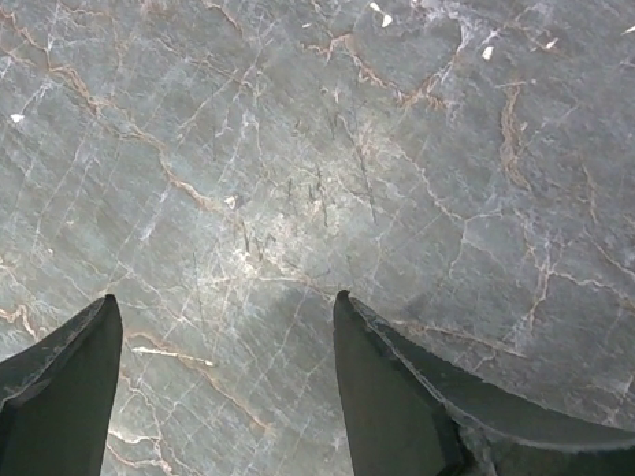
> Would the point at (326,111) be farther from the viewpoint than the point at (363,395)? (Y/N)
Y
> How far from the camera would you say the point at (34,168) is?
0.226 m
> what is distance of the point at (387,200) to the camera
0.183 m
> In this picture, how far from the camera is the point at (275,274)?
0.194 m
> distance from camera to the point at (299,12)?
0.193 m
> Does the gap between the lens and the point at (249,361) exceed 0.09 m? (Y/N)
Y
